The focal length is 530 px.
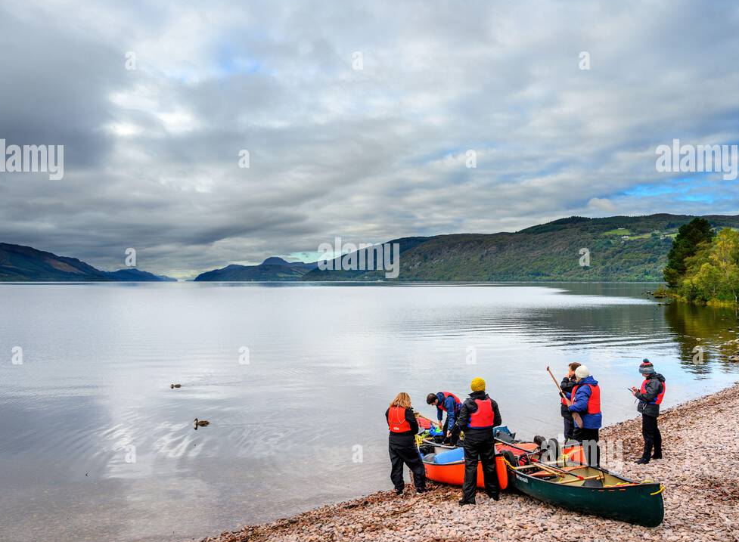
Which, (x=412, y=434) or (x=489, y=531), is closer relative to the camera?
(x=489, y=531)

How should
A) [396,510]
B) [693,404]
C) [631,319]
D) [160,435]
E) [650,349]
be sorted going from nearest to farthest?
[396,510] < [160,435] < [693,404] < [650,349] < [631,319]

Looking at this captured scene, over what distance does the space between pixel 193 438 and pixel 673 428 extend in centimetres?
2033

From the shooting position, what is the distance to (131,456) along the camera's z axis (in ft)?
66.3

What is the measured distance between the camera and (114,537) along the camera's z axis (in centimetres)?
1334

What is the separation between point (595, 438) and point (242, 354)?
1528 inches

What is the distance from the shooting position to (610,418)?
84.0 ft

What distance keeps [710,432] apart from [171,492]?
19.7 m

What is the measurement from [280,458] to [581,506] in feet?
38.1

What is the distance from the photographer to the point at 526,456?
1462 centimetres

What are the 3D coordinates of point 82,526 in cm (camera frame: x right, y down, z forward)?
(-784, 700, 1405)

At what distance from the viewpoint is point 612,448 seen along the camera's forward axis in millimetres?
18464

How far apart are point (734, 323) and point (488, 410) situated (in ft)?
233

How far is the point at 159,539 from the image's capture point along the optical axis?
1317 cm

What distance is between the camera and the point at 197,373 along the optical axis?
3928 cm

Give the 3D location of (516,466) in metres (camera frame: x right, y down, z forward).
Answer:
(3.91, 5.25, 14.05)

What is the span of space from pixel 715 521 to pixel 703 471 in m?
4.33

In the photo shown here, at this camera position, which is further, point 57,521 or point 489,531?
point 57,521

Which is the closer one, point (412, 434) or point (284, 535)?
point (284, 535)

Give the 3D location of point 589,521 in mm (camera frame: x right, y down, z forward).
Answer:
(4871, 5562, 11634)

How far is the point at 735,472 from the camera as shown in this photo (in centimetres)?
1484

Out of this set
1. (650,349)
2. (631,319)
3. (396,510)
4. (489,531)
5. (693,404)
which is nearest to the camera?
(489,531)

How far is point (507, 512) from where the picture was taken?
41.0ft
